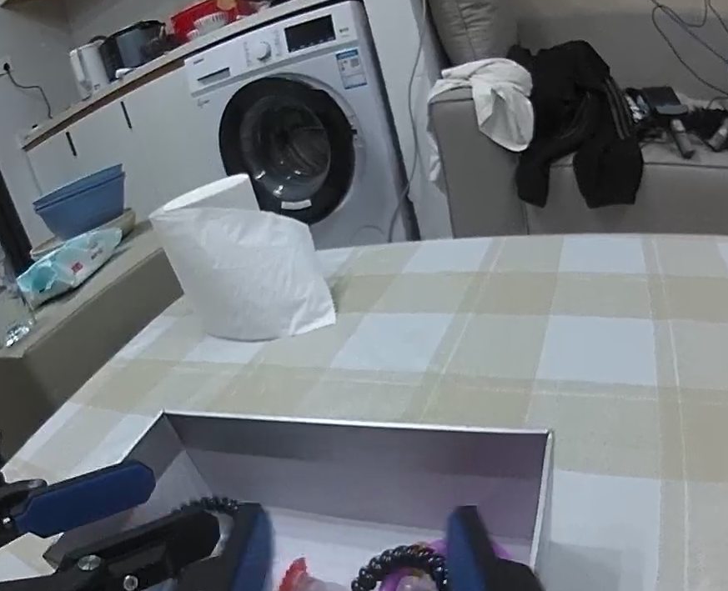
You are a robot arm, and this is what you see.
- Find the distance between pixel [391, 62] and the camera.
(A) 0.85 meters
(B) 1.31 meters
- B
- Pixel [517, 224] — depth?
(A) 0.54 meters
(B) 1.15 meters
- B
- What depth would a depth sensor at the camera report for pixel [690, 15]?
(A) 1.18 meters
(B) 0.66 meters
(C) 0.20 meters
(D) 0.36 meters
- A
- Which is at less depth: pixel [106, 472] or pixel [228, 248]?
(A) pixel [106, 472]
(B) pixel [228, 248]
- A
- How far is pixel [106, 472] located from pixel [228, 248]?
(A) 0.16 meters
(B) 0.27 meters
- B
